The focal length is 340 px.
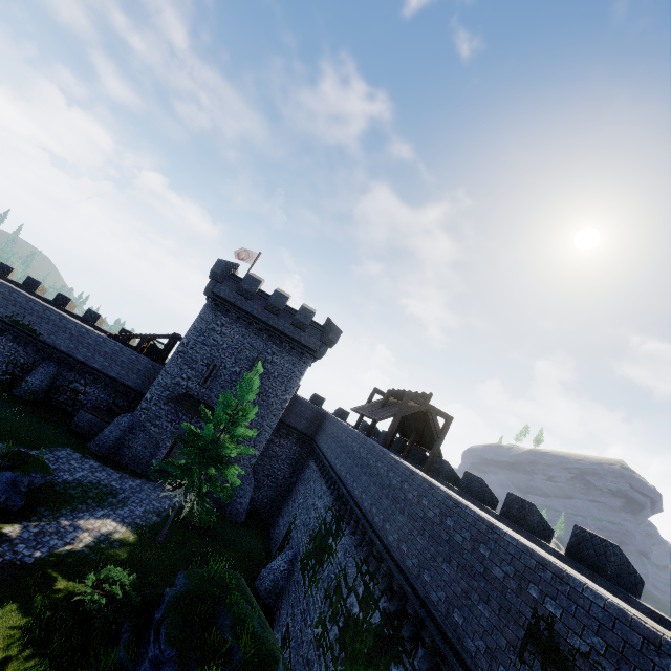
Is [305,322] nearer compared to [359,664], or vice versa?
[359,664]

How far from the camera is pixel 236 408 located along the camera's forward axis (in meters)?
19.4

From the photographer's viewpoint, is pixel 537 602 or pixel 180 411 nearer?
pixel 537 602

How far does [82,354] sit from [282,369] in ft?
54.7

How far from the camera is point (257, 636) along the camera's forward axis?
10773mm

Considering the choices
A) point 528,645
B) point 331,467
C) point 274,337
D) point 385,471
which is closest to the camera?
point 528,645

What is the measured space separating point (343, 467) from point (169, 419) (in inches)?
586

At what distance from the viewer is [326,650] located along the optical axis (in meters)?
12.1

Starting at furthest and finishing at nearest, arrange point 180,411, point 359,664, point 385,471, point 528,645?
1. point 180,411
2. point 385,471
3. point 359,664
4. point 528,645

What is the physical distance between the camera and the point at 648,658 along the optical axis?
451 cm

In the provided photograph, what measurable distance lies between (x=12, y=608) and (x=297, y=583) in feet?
37.8

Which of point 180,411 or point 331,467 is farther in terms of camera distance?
point 180,411

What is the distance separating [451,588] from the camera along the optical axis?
798cm

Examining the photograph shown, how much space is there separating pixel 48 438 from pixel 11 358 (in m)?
10.5

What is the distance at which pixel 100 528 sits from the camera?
16609mm

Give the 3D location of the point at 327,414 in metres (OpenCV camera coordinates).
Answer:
(-0.69, 6.99, 29.64)

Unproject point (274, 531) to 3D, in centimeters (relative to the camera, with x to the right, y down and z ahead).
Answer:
(-496, 1583, 2716)

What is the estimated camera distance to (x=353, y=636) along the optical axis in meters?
11.1

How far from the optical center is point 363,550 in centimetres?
1339

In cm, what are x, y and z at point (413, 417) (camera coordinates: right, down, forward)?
(494, 521, 2123)

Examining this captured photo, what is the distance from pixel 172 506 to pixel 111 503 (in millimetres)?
4068

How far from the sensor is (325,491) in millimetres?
21125

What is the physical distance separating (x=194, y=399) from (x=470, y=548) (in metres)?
23.0
